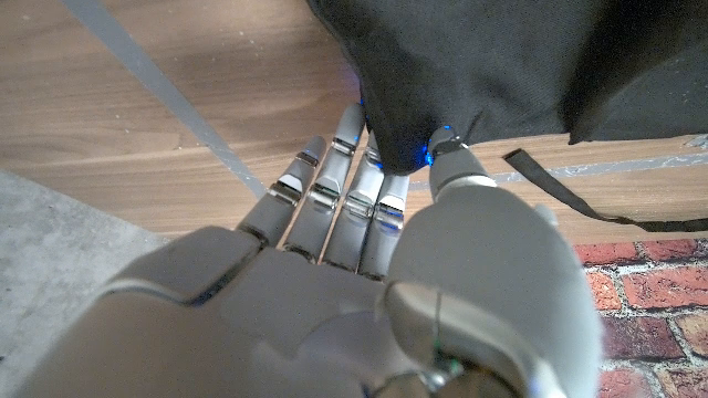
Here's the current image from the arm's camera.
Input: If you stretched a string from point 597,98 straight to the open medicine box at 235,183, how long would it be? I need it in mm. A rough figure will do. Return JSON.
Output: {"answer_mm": null}
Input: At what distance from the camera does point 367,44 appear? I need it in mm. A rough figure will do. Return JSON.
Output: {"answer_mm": 123}
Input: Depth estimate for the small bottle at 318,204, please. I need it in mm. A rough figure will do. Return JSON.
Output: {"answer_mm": null}
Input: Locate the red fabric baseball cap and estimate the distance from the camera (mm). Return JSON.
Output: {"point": null, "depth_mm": null}
